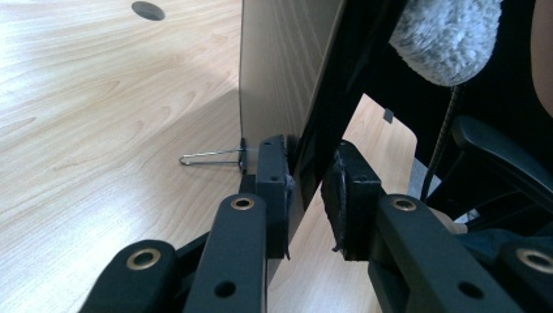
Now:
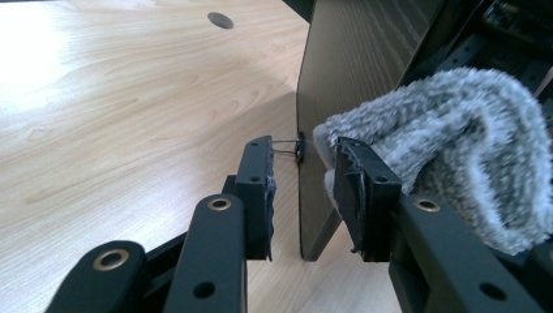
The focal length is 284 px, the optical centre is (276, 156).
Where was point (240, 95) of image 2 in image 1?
[172, 99]
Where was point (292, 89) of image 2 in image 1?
[235, 85]
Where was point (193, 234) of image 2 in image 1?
on the gripper
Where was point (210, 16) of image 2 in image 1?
[135, 6]
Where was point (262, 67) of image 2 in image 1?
[200, 62]
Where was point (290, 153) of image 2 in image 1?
[232, 163]
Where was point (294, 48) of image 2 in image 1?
[237, 38]
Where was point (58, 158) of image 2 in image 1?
out of view
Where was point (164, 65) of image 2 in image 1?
[74, 72]
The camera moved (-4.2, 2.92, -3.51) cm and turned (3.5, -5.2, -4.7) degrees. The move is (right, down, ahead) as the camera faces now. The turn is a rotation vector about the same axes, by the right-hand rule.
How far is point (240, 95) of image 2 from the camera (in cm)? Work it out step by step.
Match in image 1: (172, 99)
Lens distortion: small
Corrected for the turn = (172, 99) rotated by (-3.5, 5.2, 4.7) degrees = (205, 111)
Shift in x = 205 − 240 = -35 px
Pixels from centre = 205 − 276 = -71 px
Depth = (focal length × move right − pixels from centre × move ahead) / shift = (284 × (-4.2) − (-71) × (-3.51)) / (-35) = (-1192.8 − 249.21) / (-35) = -1442.01 / (-35) = 41.2 cm
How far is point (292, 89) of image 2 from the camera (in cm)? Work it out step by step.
Match in image 1: (235, 85)
Lens distortion: small
Corrected for the turn = (235, 85) rotated by (-3.5, 5.2, 4.7) degrees = (266, 102)
Shift in x = 266 − 292 = -26 px
Pixels from centre = 266 − 276 = -10 px
Depth = (focal length × move right − pixels from centre × move ahead) / shift = (284 × (-4.2) − (-10) × (-3.51)) / (-26) = (-1192.8 − 35.1) / (-26) = -1227.9 / (-26) = 47.2 cm
